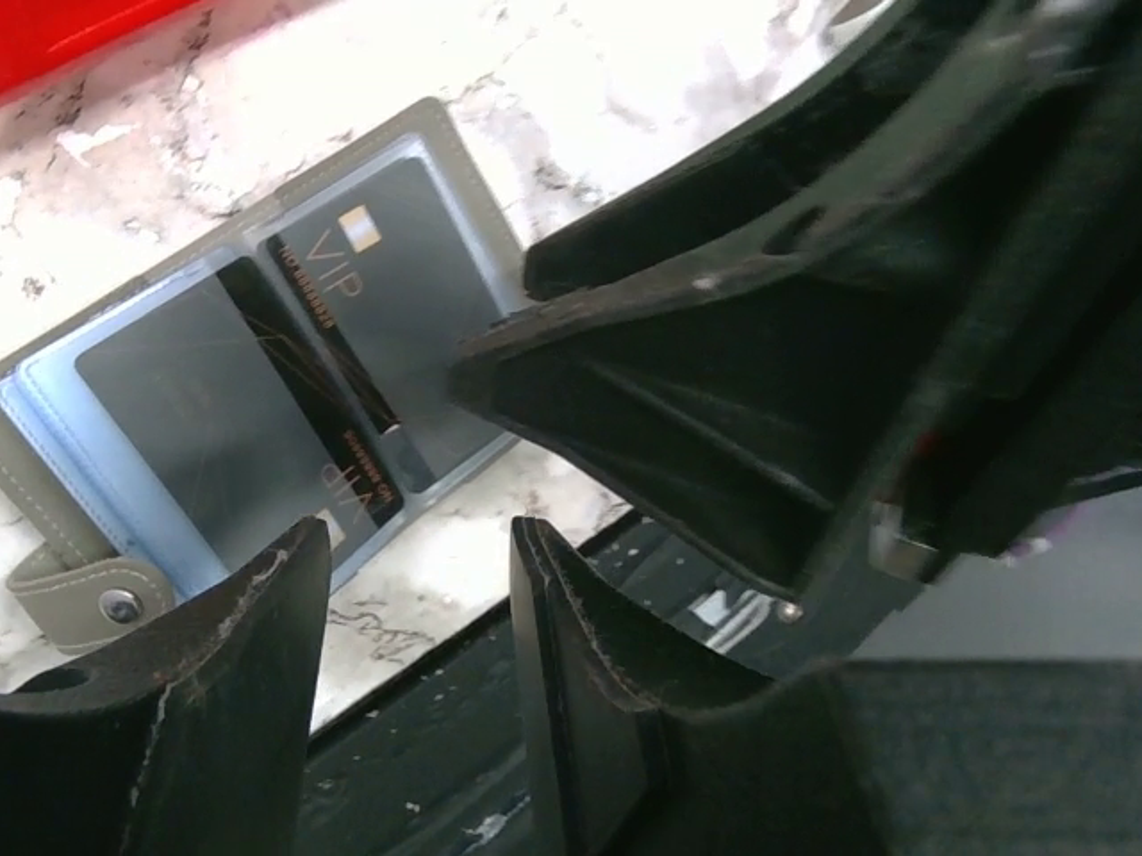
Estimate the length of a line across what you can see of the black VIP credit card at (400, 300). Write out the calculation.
Real span ≈ 8.6 cm
Opposite edges: (337, 196), (487, 444)
Span in the image = √((487 - 337)² + (444 - 196)²) = 290 px
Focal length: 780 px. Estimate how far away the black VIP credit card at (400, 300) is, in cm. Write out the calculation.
Depth = focal length × real span / span in the image = 780 × 8.6 / 290 = 23.1 cm
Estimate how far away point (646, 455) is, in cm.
14.8
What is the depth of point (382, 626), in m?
0.243
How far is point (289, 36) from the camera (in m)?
0.220
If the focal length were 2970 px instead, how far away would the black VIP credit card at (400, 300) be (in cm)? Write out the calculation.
Depth = focal length × real span / span in the image = 2970 × 8.6 / 290 = 88.1 cm
